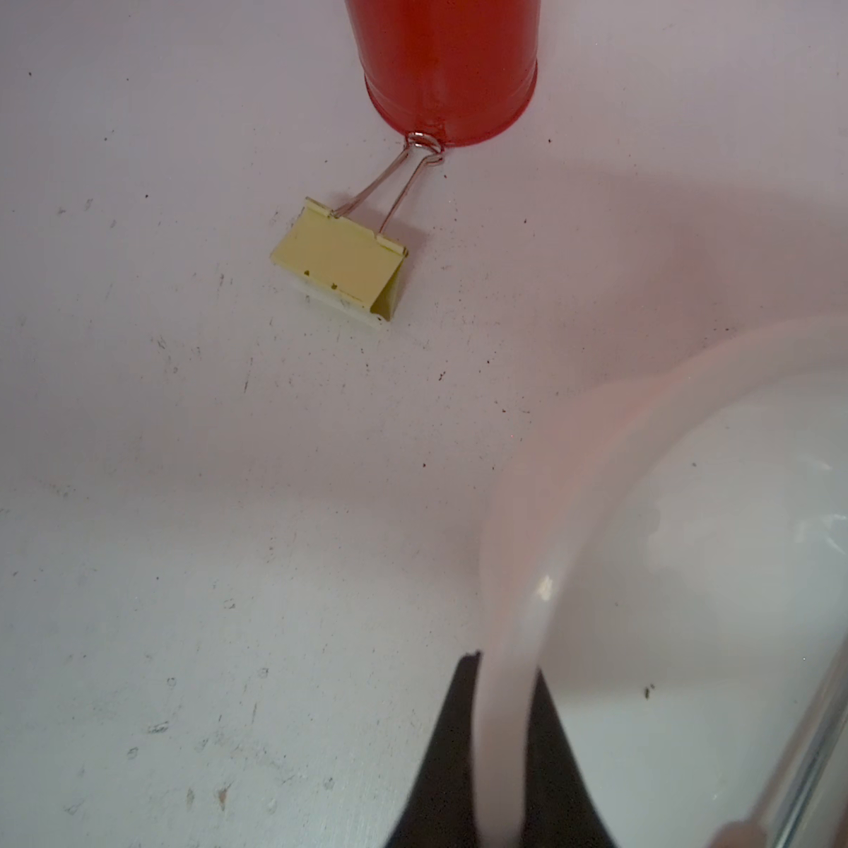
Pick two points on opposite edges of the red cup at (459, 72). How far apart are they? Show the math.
Real size: about 8.4 cm
Edge pixels: (364, 72), (536, 72)
Apparent size = 536 - 364 = 172 px
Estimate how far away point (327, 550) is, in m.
0.197
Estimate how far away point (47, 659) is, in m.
0.188
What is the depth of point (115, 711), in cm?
18.4
